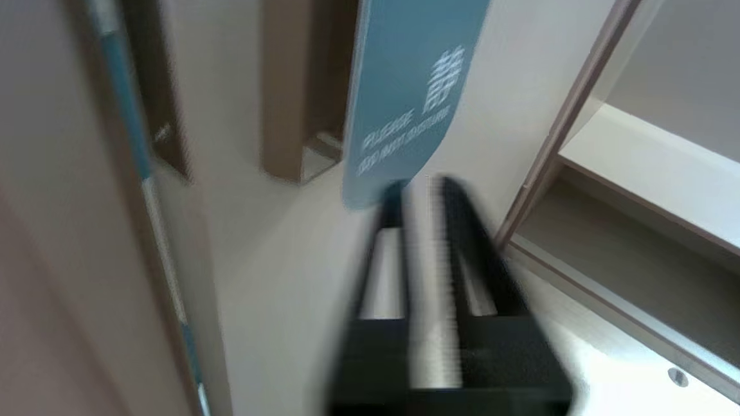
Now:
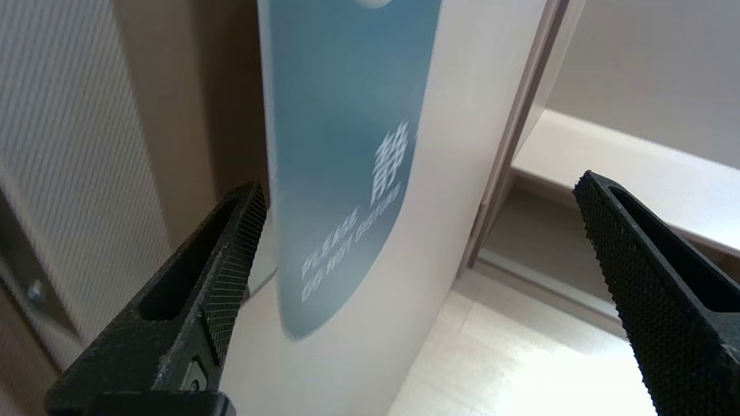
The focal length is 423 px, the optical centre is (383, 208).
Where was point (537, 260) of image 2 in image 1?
[570, 255]
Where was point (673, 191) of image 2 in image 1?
[726, 204]
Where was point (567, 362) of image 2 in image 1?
[584, 357]
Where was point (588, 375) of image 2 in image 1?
[604, 373]
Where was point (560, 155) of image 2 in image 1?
[613, 149]
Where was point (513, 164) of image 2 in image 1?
[560, 152]
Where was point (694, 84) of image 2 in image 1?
out of view
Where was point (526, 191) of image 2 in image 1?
[570, 186]
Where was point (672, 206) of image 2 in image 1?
[722, 218]
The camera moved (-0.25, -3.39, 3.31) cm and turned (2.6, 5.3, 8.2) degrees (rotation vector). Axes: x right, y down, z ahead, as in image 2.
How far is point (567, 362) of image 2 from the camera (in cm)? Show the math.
Same point in image 1: (584, 357)
Lens distortion: small
With the camera's turn undone = (584, 357) rotated by (-2.6, -5.3, -8.2) degrees = (560, 345)
Parallax in y = 345 - 362 = -17 px
Pixels from centre = 345 - 208 = 137 px
Depth = (focal length × move down - pixels from centre × move ahead) / parallax = (423 × (-3.39) - 137 × 3.31) / (-17) = (-1433.97 - 453.47) / (-17) = -1887.44 / (-17) = 111.0 cm
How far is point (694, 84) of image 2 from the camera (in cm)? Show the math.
Same point in image 1: out of view, so can't triangulate
Depth ≈ 113.6 cm
